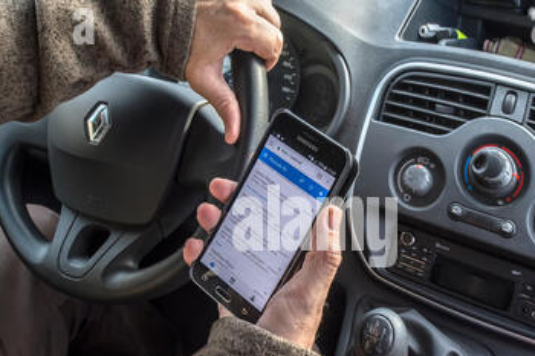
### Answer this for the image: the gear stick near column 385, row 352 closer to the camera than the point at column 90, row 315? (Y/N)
Y

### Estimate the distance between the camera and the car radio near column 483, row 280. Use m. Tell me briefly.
I'd say 0.935 m.

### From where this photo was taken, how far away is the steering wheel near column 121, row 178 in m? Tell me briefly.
It's 0.946 m away.

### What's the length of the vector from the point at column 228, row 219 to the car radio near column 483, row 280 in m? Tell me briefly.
I'd say 0.258 m.

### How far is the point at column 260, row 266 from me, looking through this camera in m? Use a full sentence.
The camera is 0.844 m from the point at column 260, row 266.

